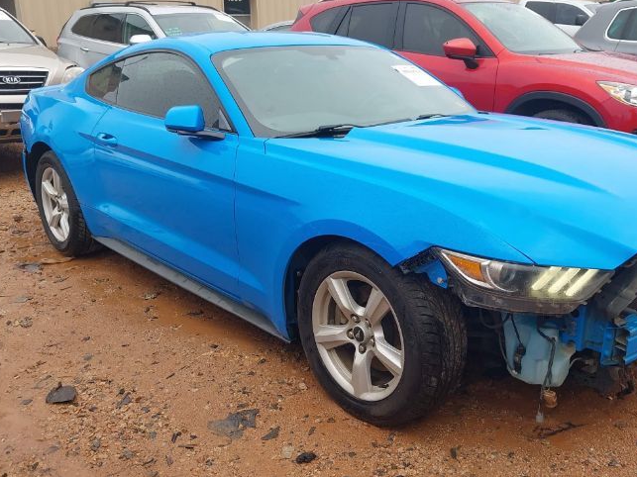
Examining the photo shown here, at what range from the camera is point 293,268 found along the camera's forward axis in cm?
304

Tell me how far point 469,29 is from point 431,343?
15.7 ft

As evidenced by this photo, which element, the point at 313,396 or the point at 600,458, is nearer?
the point at 600,458

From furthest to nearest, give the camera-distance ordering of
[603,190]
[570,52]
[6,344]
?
[570,52] > [6,344] > [603,190]

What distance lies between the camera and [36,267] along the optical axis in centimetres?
495

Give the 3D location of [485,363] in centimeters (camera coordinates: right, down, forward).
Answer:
(70, 52, 281)

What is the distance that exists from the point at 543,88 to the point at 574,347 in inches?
160

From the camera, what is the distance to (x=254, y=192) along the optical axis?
3.12 metres

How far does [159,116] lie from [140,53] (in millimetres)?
629

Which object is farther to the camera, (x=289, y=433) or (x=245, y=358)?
(x=245, y=358)

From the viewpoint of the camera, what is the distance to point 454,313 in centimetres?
253

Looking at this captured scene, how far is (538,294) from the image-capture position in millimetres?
2275

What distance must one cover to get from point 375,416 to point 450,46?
4.35 metres

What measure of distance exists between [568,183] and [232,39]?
7.16ft

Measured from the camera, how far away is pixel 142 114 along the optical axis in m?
4.03

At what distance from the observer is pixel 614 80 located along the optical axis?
5.72 m

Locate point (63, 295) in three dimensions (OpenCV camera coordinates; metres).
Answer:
(-1.62, 0.36, 4.45)

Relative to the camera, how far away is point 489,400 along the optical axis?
304 cm

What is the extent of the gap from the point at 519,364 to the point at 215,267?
161cm

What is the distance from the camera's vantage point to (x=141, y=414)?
3080mm

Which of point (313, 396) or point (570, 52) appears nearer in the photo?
point (313, 396)

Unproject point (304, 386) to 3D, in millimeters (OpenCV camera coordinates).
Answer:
(-64, 699, 3232)

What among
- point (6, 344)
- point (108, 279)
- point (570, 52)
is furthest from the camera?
point (570, 52)
